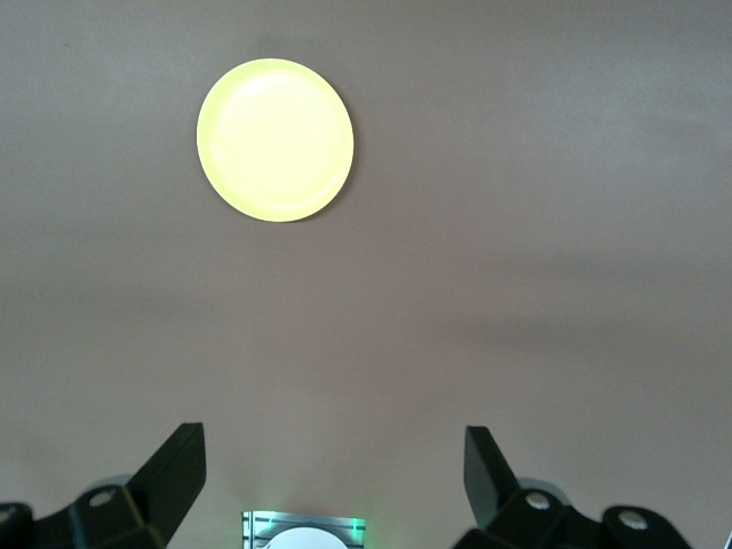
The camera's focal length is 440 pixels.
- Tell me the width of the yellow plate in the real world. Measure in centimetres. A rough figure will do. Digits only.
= 19
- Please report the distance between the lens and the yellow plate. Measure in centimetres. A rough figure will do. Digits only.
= 53
